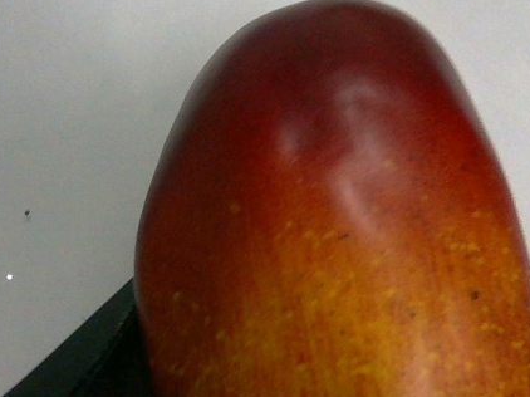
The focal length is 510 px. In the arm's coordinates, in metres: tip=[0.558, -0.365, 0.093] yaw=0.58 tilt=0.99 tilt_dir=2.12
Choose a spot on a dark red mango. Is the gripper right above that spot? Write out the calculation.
Dark red mango: at (333, 255)
Going straight down, the gripper lands at: (352, 264)
Gap right in the picture ≈ -0.006 m
Gap up in the picture ≈ -0.007 m
Picture right, in the arm's axes = (cos(yaw), sin(yaw)) = (cos(0.58), sin(0.58)) = (0.836, 0.548)
Picture up, in the arm's axes = (-sin(yaw), cos(yaw)) = (-0.548, 0.836)
Move = gap right × picture right + gap up × picture up = -0.006 × (0.836, 0.548) + (-0.007) × (-0.548, 0.836) = (-0.001, -0.009) m
New position = tip + move = (0.558, -0.365) + (-0.001, -0.009) = (0.557, -0.374) m
Length of the move = √((-0.001)² + (-0.009)²) = 0.009 m
Lined up (within 0.02 m)? 0.009 < 0.02, so yes
